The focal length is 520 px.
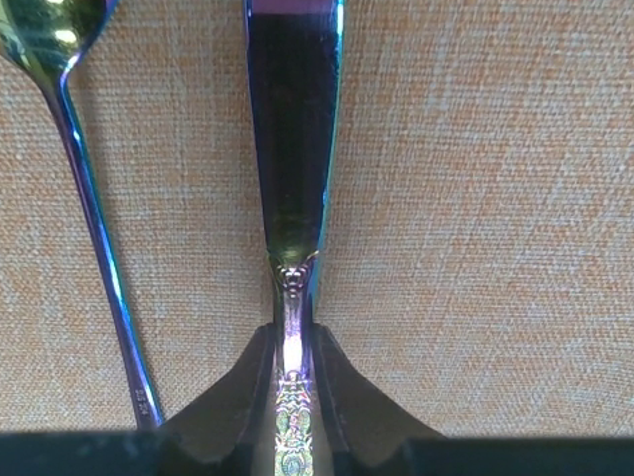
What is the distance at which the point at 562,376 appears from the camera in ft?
0.556

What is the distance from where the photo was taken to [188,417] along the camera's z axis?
0.081 meters

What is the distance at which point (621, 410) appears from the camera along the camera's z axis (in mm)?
175

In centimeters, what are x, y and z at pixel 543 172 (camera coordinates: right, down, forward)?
(5.6, -1.6, 13.2)

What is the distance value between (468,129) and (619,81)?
0.034 meters

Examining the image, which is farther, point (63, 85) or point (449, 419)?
point (449, 419)

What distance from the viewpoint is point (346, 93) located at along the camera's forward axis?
4.80 inches

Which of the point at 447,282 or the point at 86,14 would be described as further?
the point at 447,282

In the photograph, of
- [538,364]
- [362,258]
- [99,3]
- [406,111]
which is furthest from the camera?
[538,364]

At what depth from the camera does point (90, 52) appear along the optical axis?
11.7 centimetres

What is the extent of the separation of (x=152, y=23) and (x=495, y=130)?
0.081 m

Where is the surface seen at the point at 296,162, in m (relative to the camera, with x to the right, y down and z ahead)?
(-0.005, -0.017, 0.118)

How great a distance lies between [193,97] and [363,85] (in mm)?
39

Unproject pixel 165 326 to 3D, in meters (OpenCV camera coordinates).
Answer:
(-0.047, 0.027, 0.158)

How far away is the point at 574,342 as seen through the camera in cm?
16.2

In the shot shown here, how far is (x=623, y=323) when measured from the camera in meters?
0.158

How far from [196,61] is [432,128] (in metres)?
0.056

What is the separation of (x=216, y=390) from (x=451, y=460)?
0.226 feet

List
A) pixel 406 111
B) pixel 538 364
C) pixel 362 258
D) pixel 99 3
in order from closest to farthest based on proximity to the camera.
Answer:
1. pixel 99 3
2. pixel 406 111
3. pixel 362 258
4. pixel 538 364

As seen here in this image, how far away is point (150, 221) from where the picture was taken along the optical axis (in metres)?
0.139

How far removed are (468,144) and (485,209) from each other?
0.019 metres

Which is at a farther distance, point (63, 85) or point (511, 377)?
point (511, 377)

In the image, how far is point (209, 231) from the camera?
0.141 meters
